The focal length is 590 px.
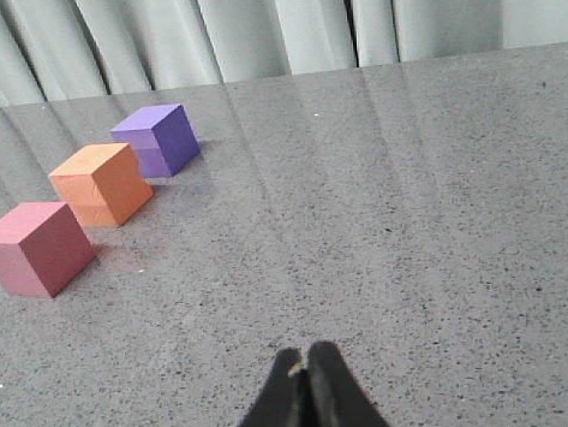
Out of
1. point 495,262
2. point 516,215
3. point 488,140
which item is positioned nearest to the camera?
point 495,262

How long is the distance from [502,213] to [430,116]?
195 mm

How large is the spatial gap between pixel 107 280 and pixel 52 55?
2.066 feet

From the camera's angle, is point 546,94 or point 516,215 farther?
point 546,94

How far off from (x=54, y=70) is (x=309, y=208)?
68.5 centimetres

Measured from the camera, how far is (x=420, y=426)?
0.299 m

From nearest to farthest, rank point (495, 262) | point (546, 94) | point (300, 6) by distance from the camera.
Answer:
point (495, 262), point (546, 94), point (300, 6)

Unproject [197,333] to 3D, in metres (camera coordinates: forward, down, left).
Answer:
(0.411, 0.084, 0.060)

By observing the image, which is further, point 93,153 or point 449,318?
point 93,153

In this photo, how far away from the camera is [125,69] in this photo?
3.121 feet

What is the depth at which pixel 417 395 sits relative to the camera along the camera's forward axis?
0.316 metres

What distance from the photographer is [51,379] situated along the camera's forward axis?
16.34 inches

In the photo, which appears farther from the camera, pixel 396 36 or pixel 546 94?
pixel 396 36

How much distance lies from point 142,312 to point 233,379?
11.8 centimetres

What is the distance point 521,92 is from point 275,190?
26.5 centimetres

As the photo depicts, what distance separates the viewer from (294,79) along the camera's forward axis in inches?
31.50

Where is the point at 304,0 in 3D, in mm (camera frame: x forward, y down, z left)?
(751, -266, -26)

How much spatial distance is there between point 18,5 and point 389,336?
0.862 metres

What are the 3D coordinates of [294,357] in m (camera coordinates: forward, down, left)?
(0.106, 0.026, -0.002)

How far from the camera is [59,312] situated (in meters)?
0.482

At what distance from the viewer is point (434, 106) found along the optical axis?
612 mm

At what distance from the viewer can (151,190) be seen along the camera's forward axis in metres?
0.616

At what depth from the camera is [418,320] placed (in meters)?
0.362
